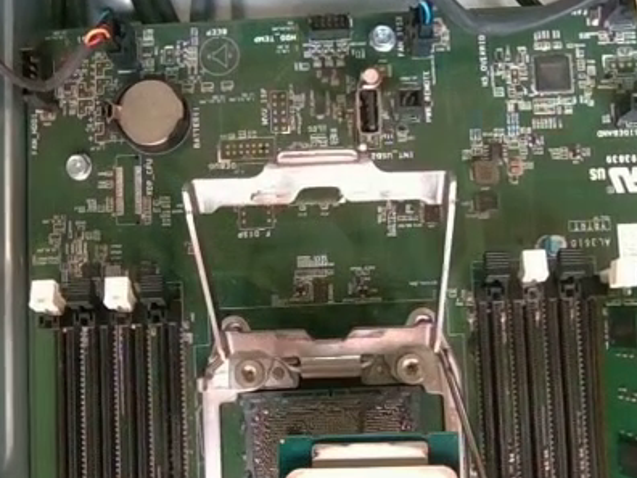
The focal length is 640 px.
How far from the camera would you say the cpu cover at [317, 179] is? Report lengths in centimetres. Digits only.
19.3

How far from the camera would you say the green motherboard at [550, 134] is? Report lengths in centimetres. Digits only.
19.3

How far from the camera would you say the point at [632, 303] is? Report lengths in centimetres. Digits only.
16.4

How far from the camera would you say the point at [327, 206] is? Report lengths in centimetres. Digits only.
19.3

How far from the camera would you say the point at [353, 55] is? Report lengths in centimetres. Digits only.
19.9

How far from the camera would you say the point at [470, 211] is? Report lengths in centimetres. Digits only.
19.1

